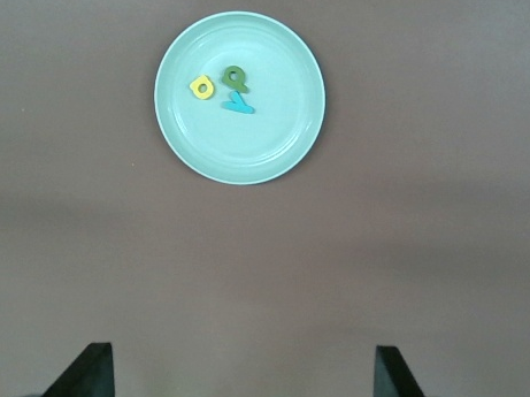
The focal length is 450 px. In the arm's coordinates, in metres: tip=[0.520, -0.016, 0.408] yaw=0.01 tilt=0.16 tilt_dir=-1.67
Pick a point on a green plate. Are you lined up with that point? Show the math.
Green plate: at (232, 145)
Where the gripper would land: (270, 154)
Gap right in the image ≈ -0.047 m
Gap up in the image ≈ 0.010 m
Image right, in the arm's axes = (cos(yaw), sin(yaw)) = (cos(0.01), sin(0.01)) = (1.000, 0.010)
Image up, in the arm's axes = (-sin(yaw), cos(yaw)) = (-0.010, 1.000)
Move = gap right × image right + gap up × image up = -0.047 × (1.000, 0.010) + 0.010 × (-0.010, 1.000) = (-0.047, 0.010) m
Target = tip + move = (0.520, -0.016) + (-0.047, 0.010) = (0.473, -0.006) m
Distance to move = √((-0.047)² + 0.010²) = 0.048 m
Lined up (within 0.02 m)? 0.048 ≥ 0.02, so no
